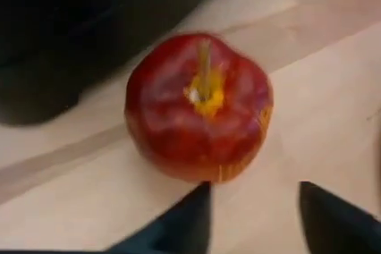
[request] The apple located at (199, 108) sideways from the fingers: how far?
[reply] left 2.2 centimeters
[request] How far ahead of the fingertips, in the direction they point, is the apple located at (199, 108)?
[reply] 1.4 centimeters
